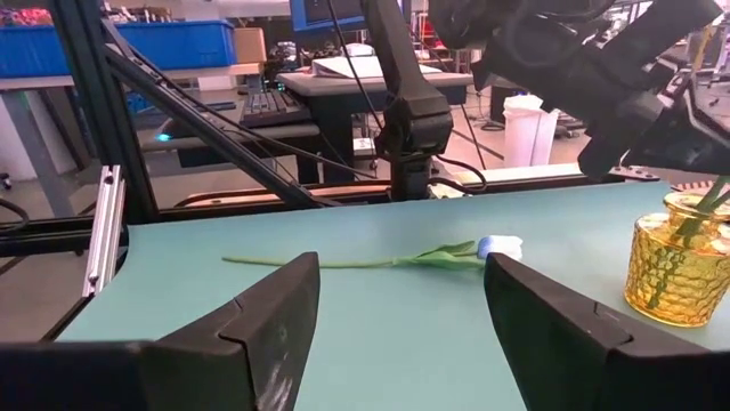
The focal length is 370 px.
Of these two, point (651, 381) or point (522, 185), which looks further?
point (522, 185)

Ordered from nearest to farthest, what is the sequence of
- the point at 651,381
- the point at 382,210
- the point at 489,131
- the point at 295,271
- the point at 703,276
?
1. the point at 651,381
2. the point at 295,271
3. the point at 703,276
4. the point at 382,210
5. the point at 489,131

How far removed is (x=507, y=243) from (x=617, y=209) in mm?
209

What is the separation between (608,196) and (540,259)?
19.3cm

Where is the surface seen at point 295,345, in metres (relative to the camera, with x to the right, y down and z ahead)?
(-0.016, 0.031, 0.082)

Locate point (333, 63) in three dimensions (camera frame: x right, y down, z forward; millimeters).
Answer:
(-105, -417, 1071)

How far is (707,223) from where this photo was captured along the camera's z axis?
0.281 meters

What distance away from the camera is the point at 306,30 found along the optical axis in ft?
3.868

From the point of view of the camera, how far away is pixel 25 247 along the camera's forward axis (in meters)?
0.468

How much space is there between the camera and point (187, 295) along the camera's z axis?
0.366 m

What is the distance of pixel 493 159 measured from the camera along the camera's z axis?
11.153 ft

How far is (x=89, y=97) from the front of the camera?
40.4 centimetres

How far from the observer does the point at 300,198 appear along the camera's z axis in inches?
19.05

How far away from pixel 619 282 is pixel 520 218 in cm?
13.8

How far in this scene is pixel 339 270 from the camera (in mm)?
397

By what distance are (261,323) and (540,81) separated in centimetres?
32.1

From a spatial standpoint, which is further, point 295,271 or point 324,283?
point 324,283

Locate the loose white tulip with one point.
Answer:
(499, 247)
